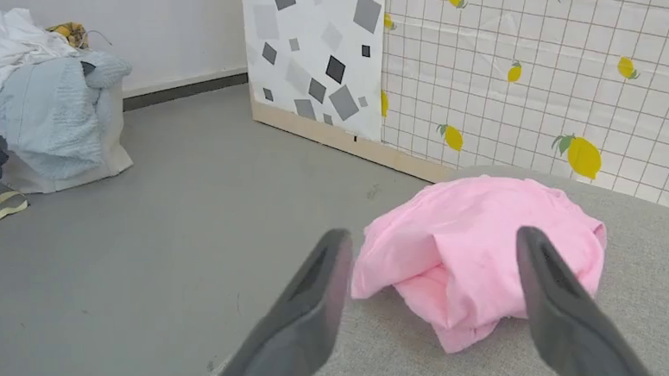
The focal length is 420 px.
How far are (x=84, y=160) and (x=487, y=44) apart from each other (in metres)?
0.944

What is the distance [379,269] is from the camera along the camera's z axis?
0.822ft

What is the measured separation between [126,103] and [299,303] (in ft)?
5.577

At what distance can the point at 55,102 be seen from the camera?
1.023 meters

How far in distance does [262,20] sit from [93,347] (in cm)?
95.8

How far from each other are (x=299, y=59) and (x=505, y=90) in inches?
24.22

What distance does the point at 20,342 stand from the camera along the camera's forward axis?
742mm

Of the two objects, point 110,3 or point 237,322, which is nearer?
point 237,322

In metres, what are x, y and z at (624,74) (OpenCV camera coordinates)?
(0.552, -0.223, 0.748)

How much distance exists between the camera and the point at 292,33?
4.137 ft

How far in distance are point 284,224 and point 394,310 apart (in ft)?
2.421

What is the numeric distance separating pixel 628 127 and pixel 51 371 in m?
1.085

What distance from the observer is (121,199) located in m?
1.119

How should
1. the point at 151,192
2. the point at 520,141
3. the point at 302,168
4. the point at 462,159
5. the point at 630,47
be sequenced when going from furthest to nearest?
the point at 302,168
the point at 151,192
the point at 462,159
the point at 520,141
the point at 630,47

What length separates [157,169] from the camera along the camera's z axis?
1.257 meters

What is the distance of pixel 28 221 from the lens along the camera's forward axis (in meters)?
1.045

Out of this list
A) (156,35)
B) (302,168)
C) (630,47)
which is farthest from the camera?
(156,35)

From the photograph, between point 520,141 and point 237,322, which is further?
point 520,141

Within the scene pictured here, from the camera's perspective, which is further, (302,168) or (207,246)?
(302,168)

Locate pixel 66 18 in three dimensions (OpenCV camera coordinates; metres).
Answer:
(-0.774, -0.494, 1.406)

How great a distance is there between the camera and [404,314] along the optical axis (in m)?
0.291

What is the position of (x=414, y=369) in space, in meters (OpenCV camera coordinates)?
(0.047, 0.110, 0.250)

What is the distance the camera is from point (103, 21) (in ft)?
4.848
